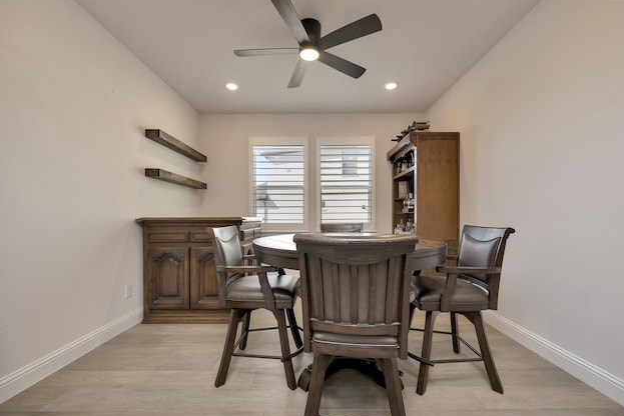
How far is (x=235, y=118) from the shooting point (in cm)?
414

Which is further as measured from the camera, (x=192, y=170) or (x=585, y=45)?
(x=192, y=170)

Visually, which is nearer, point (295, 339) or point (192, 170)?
point (295, 339)

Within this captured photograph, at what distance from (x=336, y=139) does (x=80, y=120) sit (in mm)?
2993

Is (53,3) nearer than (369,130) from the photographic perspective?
Yes

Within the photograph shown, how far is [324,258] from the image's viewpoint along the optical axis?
104cm

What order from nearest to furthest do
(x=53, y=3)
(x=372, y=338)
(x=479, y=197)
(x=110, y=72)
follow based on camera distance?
(x=372, y=338) < (x=53, y=3) < (x=110, y=72) < (x=479, y=197)

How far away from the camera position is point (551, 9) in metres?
1.91

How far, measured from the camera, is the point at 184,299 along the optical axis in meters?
2.56

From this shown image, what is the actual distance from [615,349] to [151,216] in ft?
12.2

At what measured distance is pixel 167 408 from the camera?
142cm

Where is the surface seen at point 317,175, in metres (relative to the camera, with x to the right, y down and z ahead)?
(0.08, -0.50, 4.13)

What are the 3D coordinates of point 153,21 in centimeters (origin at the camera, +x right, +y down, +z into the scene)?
(-127, -150, 215)

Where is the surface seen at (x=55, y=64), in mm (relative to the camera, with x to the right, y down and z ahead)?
(-1717, -962, 1798)

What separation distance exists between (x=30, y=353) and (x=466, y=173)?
3.88m

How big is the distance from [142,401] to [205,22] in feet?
8.75

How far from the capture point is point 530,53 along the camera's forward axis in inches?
82.5

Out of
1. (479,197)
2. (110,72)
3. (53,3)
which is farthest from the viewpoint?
(479,197)

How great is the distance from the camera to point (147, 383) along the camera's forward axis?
5.35 ft

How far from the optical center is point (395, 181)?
4103mm

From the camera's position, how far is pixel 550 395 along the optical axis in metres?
1.51

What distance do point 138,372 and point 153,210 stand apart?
165 centimetres

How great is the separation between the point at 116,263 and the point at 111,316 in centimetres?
44
